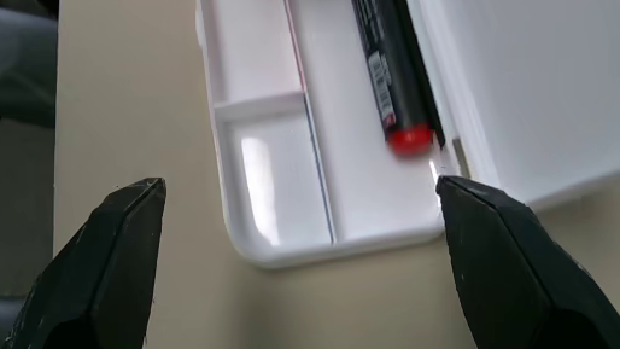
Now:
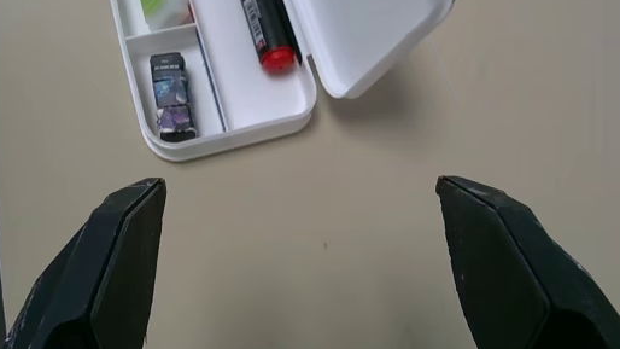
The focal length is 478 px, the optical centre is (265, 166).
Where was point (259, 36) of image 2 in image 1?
[388, 109]
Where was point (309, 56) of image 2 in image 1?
[456, 140]
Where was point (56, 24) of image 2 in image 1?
[141, 83]
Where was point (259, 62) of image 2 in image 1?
[385, 142]
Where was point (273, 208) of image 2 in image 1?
out of view
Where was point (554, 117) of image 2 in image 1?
out of view
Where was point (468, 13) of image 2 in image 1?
out of view
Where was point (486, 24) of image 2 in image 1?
out of view
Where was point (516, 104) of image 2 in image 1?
out of view
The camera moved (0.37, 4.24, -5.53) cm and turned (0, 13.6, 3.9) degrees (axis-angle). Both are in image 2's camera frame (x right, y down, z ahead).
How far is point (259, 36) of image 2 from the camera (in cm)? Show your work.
Same point in image 1: (388, 109)
Lens distortion: small
Corrected for the turn = (388, 109) rotated by (0, -13.6, -3.9) degrees = (268, 107)
Shift in y = 107 - 36 = 71 px
Pixels from centre = 107 - 166 = -59 px
Depth = (focal length · move down - pixels from centre · move ahead) / shift = (478 · 4.24 - (-59) · (-5.53)) / 71 = (2026.72 - 326.27) / 71 = 1700.45 / 71 = 23.9 cm
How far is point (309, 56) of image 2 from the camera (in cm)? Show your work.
Same point in image 1: (456, 140)
Lens distortion: small
Corrected for the turn = (456, 140) rotated by (0, -13.6, -3.9) degrees = (332, 133)
Shift in y = 133 - 56 = 77 px
Pixels from centre = 133 - 166 = -33 px
Depth = (focal length · move down - pixels from centre · move ahead) / shift = (478 · 4.24 - (-33) · (-5.53)) / 77 = (2026.72 - 182.49) / 77 = 1844.23 / 77 = 24.0 cm
